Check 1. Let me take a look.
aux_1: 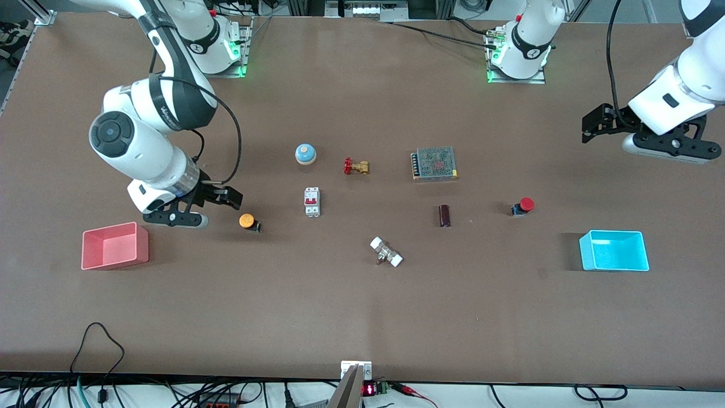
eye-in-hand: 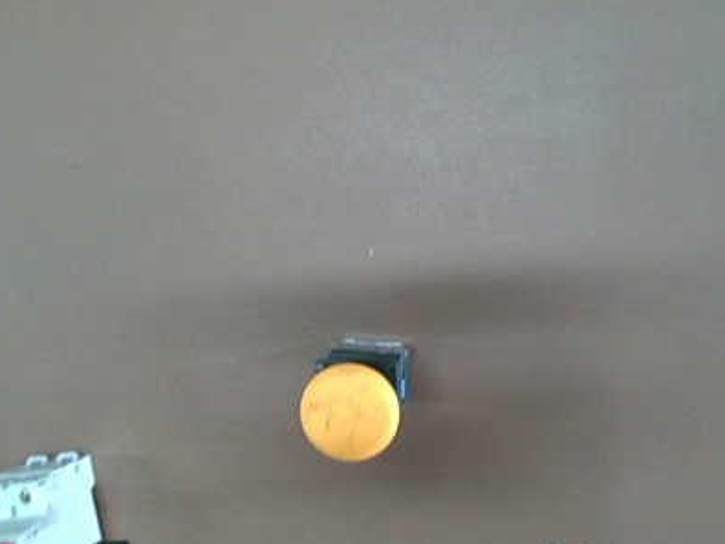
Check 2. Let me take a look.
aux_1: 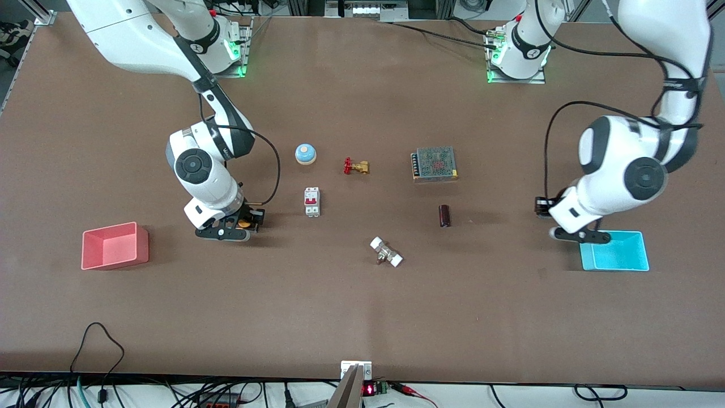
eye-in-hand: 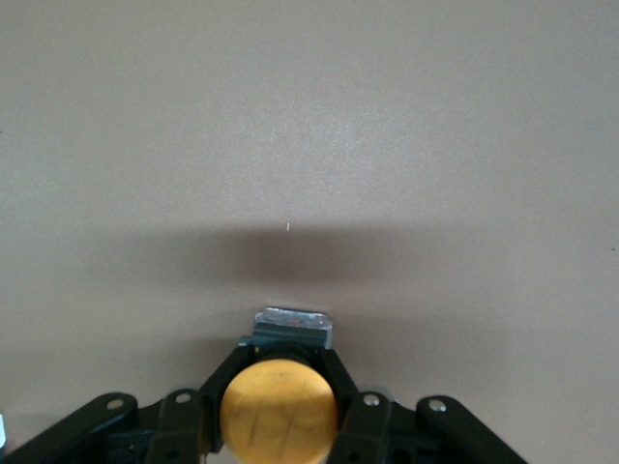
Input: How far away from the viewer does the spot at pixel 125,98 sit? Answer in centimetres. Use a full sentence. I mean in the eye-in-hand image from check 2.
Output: In camera coordinates, the spot at pixel 125,98 has a depth of 18.7 cm.
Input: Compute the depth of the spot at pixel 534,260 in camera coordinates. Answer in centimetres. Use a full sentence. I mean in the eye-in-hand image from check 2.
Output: Seen from the camera, the spot at pixel 534,260 lies at a depth of 19.7 cm.
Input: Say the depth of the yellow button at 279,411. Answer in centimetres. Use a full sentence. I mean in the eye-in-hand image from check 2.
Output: Measured from the camera, the yellow button at 279,411 is 12.0 cm away.
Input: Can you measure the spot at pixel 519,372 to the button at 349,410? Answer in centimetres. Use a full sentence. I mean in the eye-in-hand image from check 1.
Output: The spot at pixel 519,372 and the button at 349,410 sit about 10.7 cm from each other.
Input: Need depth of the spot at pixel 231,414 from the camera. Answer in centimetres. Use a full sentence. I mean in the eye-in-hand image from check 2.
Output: The spot at pixel 231,414 sits 12.0 cm from the camera.
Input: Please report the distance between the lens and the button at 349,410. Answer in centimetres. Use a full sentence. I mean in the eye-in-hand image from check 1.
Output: The button at 349,410 lies at roughly 27.5 cm from the camera.
